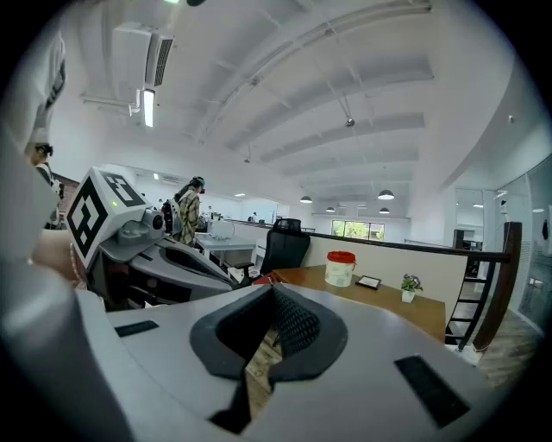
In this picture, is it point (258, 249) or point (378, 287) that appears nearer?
point (378, 287)

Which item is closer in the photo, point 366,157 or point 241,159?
point 366,157

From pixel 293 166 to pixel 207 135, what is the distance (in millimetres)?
3456

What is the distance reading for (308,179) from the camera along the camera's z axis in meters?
5.871

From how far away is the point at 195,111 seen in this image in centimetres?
236.7

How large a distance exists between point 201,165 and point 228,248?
4.034 meters

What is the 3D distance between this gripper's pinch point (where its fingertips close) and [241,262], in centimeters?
229.8

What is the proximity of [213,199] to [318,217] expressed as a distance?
5.270 m

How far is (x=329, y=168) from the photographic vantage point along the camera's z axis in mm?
4692

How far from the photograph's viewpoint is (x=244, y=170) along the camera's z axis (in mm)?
5164

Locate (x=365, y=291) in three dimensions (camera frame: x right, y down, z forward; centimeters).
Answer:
(55.6, 44.1, 63.1)

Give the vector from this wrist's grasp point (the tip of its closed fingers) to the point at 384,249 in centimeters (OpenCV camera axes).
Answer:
(92.9, 20.8, 76.9)

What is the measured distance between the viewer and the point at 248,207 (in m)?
6.080

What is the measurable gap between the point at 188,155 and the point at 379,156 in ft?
21.315

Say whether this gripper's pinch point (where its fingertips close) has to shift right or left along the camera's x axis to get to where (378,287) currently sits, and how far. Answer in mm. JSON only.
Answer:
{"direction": "right", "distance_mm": 693}

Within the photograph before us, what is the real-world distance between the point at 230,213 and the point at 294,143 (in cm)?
397.9

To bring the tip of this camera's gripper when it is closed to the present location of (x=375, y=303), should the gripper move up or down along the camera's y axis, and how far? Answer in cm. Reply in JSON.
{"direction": "down", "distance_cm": 37.8}

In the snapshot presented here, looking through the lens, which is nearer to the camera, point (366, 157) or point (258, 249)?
point (258, 249)

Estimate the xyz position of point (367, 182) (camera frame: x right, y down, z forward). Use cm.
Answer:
(411.5, -156.9, 484.1)

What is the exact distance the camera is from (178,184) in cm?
479.2

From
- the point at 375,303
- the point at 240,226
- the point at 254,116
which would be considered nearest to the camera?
the point at 375,303

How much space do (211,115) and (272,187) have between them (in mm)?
3898

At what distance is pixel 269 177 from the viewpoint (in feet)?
19.122

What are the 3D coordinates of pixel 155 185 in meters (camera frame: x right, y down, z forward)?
(-5.010, -1.420, 4.321)

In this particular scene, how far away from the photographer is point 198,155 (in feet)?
13.147

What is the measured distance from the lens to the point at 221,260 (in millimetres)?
2703

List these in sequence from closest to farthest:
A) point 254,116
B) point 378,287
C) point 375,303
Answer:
point 375,303, point 378,287, point 254,116
